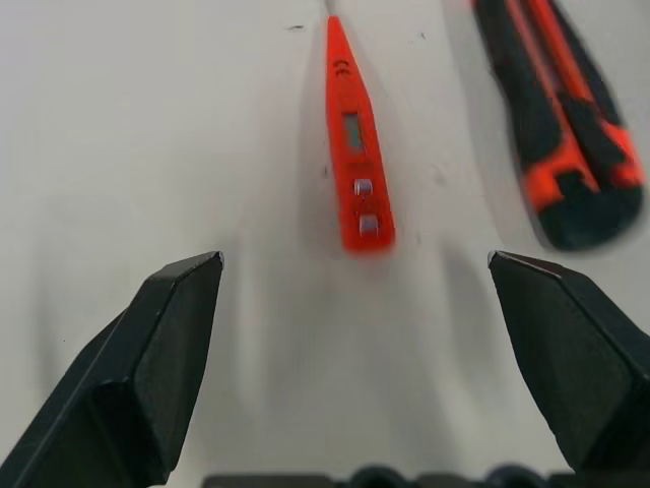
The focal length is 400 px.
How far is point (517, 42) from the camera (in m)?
0.152
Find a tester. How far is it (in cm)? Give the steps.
Pixel: (350, 154)
Opposite edges: (329, 137), (376, 131)
Apparent span = √((376 - 329)² + (137 - 131)²) = 47 px
True span ≈ 1.6 cm
Distance = focal length × true span / apparent span = 400 × 1.6 / 47 = 13.6 cm
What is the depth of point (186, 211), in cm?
13.5
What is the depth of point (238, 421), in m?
0.116
